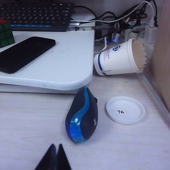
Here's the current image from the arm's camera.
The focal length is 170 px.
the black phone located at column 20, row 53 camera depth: 15.5 in
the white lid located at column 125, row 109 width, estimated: 2.8 in
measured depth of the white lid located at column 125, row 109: 12.9 in
